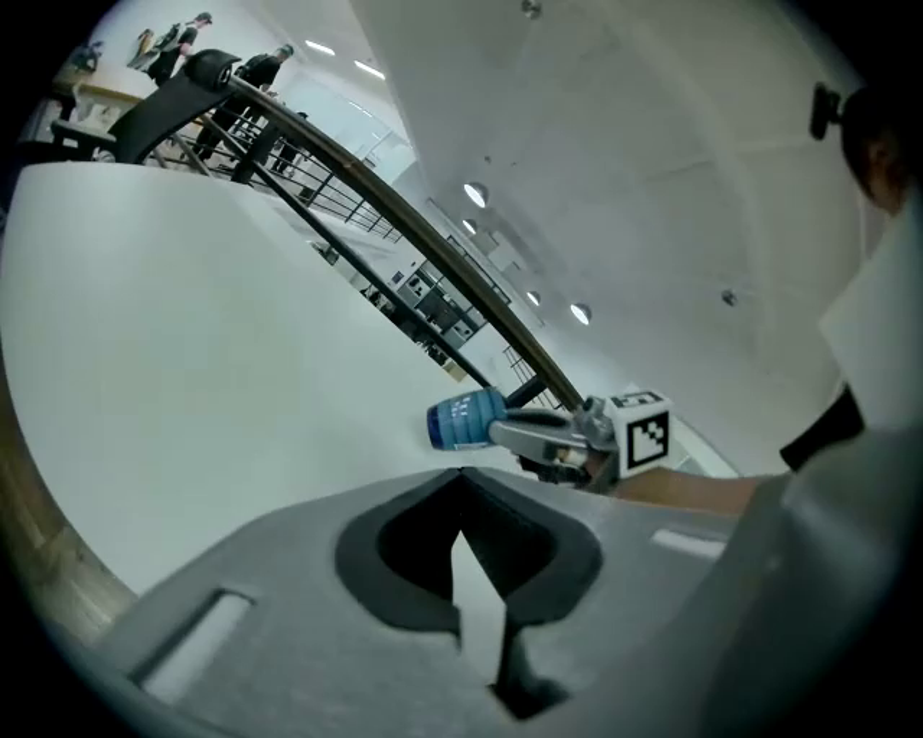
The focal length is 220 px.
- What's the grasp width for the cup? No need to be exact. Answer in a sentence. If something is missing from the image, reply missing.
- I'd say 68 millimeters.
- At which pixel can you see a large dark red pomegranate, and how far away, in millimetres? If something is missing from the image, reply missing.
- missing
